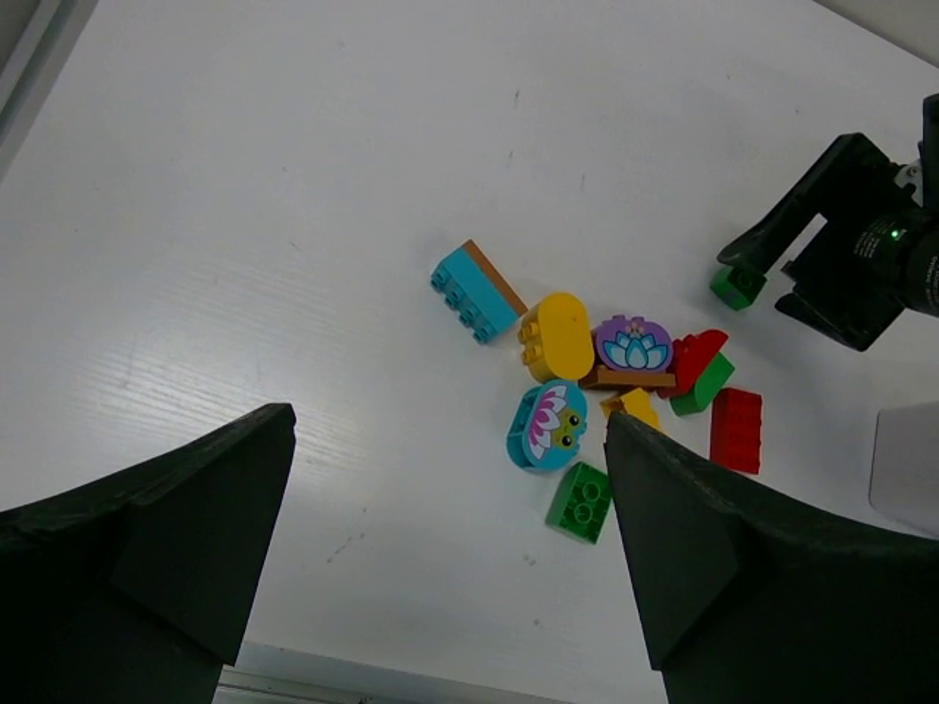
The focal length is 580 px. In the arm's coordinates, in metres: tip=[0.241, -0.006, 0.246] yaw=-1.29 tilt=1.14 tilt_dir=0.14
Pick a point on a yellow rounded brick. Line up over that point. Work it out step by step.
Yellow rounded brick: at (555, 326)
Where the gripper would land: (352, 466)
Error right in the picture ~ 0.129 m
Error up in the picture ~ 0.096 m
Picture right, in the arm's axes = (cos(yaw), sin(yaw)) = (cos(-1.29), sin(-1.29)) = (0.277, -0.961)
Picture up, in the arm's axes = (-sin(yaw), cos(yaw)) = (0.961, 0.277)
Move = error right * picture right + error up * picture up = 0.129 * (0.277, -0.961) + 0.096 * (0.961, 0.277) = (0.128, -0.097) m
New position = tip + move = (0.241, -0.006) + (0.128, -0.097) = (0.369, -0.103) m
Distance to move = sqrt(0.128**2 + (-0.097)**2) = 0.161 m
Lined up before the move (within 0.02 m)? 0.161 >= 0.02, so no
